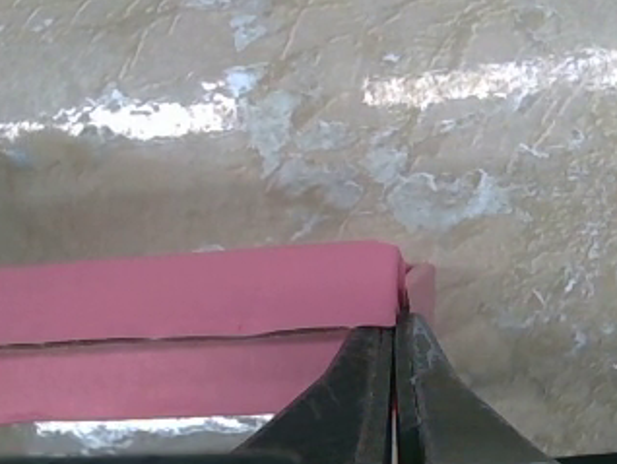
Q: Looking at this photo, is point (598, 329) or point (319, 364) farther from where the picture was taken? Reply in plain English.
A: Of the two, point (598, 329) and point (319, 364), the farther is point (598, 329).
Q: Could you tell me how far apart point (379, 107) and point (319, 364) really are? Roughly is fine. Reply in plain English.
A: Between point (379, 107) and point (319, 364), the distance is 11 cm.
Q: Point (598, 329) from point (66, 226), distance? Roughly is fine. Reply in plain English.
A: The 3D distance between point (598, 329) and point (66, 226) comes to 17 cm.
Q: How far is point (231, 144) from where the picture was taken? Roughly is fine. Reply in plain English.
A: From the viewpoint of this photo, point (231, 144) is 24 cm away.
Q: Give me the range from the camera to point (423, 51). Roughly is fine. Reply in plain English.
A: The scene depth at point (423, 51) is 23 cm.
